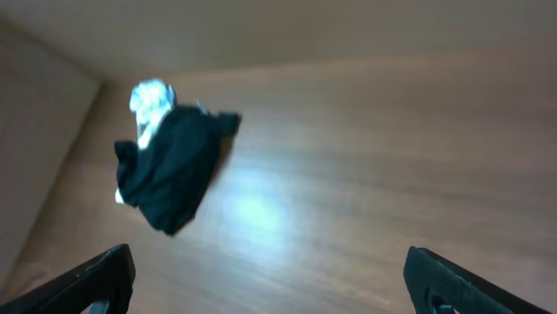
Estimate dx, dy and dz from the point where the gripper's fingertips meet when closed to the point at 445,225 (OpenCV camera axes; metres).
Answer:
(0.214, 0.052, 0.259)

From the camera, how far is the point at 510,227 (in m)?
0.323

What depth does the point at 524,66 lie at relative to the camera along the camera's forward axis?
1.236 feet

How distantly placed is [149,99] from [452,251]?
678 millimetres

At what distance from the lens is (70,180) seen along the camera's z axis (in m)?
0.804

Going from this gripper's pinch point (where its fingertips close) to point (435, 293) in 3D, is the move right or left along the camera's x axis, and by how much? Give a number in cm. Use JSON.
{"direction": "right", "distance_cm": 4.6}

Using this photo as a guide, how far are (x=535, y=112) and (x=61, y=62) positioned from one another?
1.106 m

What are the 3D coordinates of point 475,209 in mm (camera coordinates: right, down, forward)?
(246, 66, 344)

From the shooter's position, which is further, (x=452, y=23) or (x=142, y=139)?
(x=142, y=139)

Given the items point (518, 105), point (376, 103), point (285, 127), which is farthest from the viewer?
point (285, 127)

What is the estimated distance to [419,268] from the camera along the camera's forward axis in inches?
3.46

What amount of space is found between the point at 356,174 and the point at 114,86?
2.690ft

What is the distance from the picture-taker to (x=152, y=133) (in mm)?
599

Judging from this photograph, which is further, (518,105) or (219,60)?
(219,60)

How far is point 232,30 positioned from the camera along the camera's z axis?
52.1 centimetres

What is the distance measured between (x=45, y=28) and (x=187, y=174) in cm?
55.4

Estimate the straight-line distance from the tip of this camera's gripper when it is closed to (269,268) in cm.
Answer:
37.1

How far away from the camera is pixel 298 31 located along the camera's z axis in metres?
0.481

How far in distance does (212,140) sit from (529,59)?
0.502 metres

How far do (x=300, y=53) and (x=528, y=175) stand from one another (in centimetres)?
39.3

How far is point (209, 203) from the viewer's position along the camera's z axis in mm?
540

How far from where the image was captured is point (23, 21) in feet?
2.225

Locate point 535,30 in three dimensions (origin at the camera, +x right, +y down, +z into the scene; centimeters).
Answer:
(34.2, -16.6, 36.9)

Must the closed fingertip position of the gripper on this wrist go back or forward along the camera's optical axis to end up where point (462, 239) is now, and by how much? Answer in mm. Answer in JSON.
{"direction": "forward", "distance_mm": 245}

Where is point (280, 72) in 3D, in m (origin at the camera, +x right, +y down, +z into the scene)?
(0.010, -0.171, 0.579)

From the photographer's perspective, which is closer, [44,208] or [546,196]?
[546,196]

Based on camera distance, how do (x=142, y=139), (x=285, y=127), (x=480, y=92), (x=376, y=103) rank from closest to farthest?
(x=480, y=92), (x=376, y=103), (x=285, y=127), (x=142, y=139)
